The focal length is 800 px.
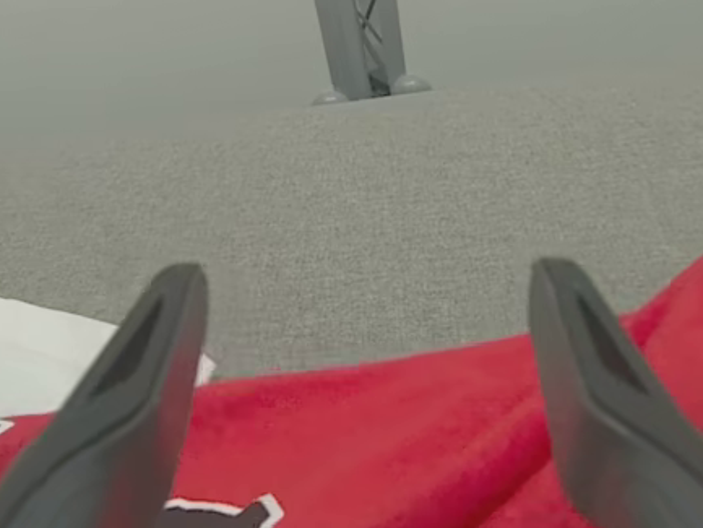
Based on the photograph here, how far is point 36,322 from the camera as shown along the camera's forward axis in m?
0.289

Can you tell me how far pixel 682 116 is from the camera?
362 mm

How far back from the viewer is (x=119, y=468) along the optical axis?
78 mm

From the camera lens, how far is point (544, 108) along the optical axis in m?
0.392

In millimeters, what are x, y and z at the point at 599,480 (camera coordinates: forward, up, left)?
(81, -22, -25)

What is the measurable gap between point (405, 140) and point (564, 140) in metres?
0.074

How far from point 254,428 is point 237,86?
55.0 centimetres

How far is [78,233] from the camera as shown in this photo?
349 millimetres

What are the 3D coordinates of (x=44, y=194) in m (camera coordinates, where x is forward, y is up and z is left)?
(0.387, 0.034, 0.149)

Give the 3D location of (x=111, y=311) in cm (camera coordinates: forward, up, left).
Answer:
(29.8, -1.7, 8.9)

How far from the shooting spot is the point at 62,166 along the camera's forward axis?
0.413 metres

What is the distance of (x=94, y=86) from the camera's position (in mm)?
726

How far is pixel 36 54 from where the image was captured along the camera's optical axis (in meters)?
0.708

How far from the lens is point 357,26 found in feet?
2.296

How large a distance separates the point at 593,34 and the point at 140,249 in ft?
1.667

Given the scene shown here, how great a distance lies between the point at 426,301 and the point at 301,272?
51 millimetres
